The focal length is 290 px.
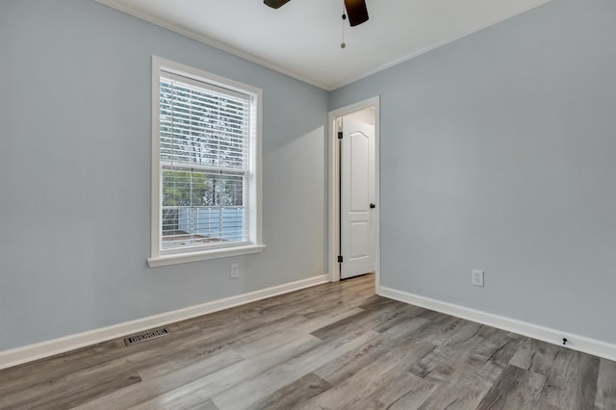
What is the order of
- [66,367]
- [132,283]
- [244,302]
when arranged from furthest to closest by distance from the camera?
[244,302]
[132,283]
[66,367]

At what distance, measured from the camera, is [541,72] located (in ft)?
7.23

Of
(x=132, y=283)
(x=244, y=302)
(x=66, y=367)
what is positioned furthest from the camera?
(x=244, y=302)

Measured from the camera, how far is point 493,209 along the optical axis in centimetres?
245

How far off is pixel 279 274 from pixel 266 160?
1.30m

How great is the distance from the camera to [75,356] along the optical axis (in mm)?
1962

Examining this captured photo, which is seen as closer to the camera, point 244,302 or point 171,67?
point 171,67

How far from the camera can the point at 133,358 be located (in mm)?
1935

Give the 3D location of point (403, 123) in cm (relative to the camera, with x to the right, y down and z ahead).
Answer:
(102, -86, 308)

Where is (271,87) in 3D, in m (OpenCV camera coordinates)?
(-0.40, -1.32, 3.24)

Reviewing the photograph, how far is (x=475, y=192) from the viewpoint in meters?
2.56

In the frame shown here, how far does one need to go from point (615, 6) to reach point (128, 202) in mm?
3712

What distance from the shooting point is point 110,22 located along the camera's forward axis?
7.30 ft

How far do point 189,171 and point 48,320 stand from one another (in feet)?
4.79

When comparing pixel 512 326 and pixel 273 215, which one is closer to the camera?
pixel 512 326

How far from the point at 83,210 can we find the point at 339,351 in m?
2.10

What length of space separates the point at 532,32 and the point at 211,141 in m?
2.82

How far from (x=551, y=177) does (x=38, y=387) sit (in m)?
3.59

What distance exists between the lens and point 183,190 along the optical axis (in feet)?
8.63

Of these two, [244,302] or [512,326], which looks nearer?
[512,326]

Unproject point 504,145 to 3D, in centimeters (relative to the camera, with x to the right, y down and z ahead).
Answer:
(162, -49, 239)

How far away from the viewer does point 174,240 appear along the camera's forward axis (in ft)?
8.52

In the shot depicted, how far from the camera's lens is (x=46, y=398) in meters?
1.54
